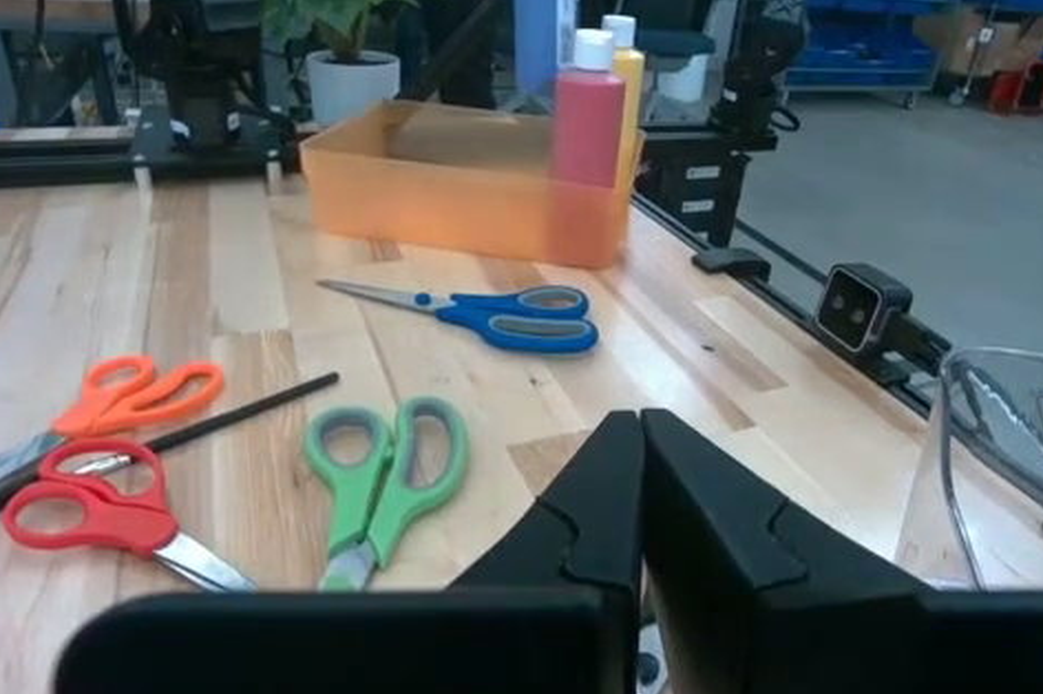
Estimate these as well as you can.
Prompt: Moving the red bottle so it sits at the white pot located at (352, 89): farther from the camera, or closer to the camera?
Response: Farther

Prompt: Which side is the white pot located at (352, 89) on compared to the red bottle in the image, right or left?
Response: Left

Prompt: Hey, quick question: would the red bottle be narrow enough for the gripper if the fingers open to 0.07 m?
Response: Yes

